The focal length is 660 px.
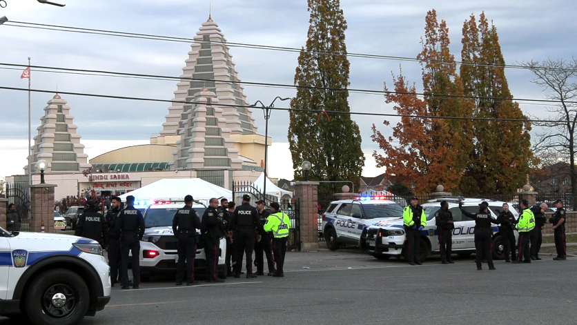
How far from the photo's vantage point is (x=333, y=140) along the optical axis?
142ft

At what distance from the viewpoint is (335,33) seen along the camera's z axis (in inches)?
1683

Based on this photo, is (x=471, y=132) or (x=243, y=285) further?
(x=471, y=132)

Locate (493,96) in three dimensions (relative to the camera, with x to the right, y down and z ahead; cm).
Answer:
(1276, -412, 4103)

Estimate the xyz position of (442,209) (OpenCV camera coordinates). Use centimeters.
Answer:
(437, 133, 1870)

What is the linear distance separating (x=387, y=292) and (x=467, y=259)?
9719 millimetres

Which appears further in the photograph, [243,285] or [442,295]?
[243,285]

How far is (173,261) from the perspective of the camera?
14.0m

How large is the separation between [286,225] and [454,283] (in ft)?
13.8

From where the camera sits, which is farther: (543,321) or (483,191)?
(483,191)

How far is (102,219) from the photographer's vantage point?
1483 cm

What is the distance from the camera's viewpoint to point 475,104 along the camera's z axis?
4194 cm

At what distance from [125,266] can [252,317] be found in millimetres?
4923

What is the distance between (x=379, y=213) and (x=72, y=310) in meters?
14.7

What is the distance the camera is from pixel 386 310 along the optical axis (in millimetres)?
9680

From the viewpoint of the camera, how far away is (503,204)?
1894 cm

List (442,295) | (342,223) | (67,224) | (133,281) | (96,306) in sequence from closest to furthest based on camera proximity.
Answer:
1. (96,306)
2. (442,295)
3. (133,281)
4. (342,223)
5. (67,224)

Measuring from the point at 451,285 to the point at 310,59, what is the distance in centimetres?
3142

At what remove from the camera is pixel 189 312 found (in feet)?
31.3

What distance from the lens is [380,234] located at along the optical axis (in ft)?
62.9

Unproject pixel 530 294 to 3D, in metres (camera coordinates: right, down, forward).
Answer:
(4.22, 2.30, 11.52)

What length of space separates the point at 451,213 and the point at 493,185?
75.4 feet

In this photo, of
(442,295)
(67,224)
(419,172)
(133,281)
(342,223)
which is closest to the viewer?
(442,295)
